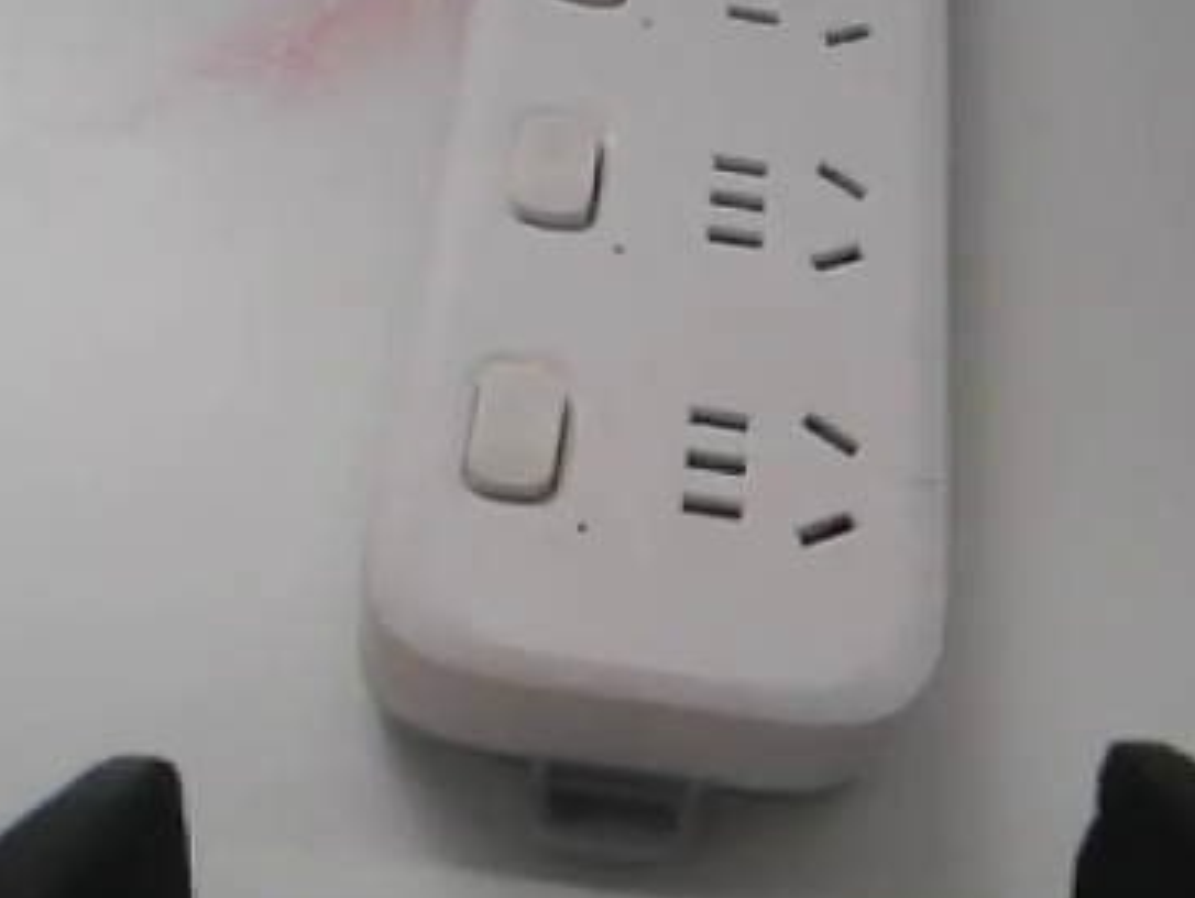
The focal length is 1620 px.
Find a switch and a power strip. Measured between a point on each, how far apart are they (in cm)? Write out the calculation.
Switch: pixel (523, 407), depth ≈ 19.1 cm
Power strip: pixel (655, 546), depth ≈ 18.5 cm
Gap in the image plane ≈ 2.2 cm
Depth gap = 19.1 - 18.5 = 0.6 cm
Straight-line distance = √(gap in the image plane² + depth gap²) = √(2.2² + 0.6²) = 2.3 cm
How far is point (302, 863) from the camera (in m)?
0.20
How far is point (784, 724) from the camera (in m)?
0.18
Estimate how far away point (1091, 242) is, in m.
0.27
